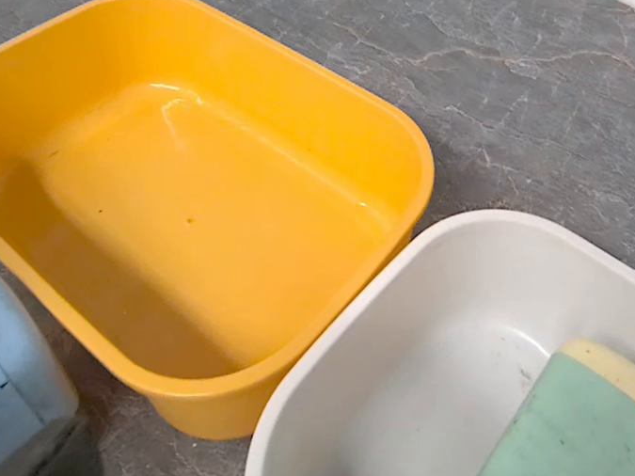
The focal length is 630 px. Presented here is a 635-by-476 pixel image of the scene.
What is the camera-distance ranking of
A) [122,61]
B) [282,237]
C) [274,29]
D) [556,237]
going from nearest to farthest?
[556,237] < [282,237] < [122,61] < [274,29]

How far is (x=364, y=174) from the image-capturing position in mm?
345

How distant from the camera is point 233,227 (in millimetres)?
353

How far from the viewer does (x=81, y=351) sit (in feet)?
1.062

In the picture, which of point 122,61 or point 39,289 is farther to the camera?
point 122,61

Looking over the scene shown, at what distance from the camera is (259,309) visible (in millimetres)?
322

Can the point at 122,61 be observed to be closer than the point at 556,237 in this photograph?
No

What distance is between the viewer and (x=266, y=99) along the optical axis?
1.217 ft

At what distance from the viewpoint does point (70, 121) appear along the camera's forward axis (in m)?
0.402

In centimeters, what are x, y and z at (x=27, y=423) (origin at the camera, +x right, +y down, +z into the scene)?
(-9.8, 5.6, 25.1)

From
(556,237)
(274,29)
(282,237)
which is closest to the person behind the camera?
(556,237)

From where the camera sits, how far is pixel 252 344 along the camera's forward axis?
0.312 metres

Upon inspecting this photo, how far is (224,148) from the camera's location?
38.7 cm

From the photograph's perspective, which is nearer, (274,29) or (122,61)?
(122,61)

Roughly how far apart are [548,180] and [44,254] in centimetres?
27.7

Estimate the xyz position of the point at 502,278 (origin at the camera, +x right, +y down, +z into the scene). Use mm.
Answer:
(85, 16, 286)

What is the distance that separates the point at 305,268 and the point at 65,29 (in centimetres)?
19.2

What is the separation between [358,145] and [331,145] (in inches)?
0.86

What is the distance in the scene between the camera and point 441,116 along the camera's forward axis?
0.398m

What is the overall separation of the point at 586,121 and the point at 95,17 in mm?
310

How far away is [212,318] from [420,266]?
0.110m

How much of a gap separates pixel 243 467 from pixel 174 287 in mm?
90

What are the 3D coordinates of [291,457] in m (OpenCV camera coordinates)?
(-0.007, 0.067, 0.236)
